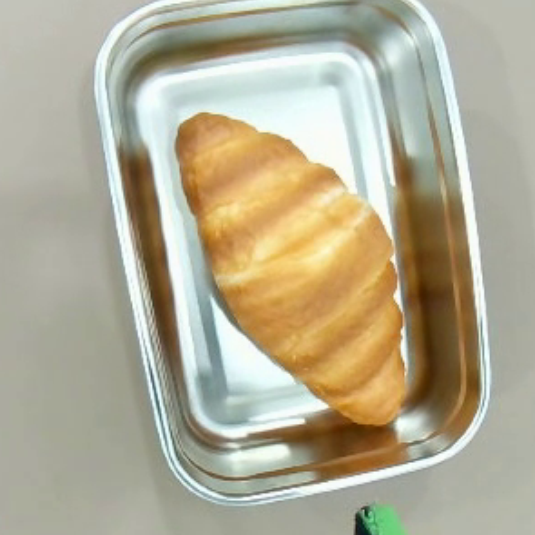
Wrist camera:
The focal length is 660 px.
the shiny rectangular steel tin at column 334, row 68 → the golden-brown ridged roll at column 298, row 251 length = 9.0 cm
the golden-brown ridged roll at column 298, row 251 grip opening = 7.0 cm
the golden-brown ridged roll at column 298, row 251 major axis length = 14.4 cm
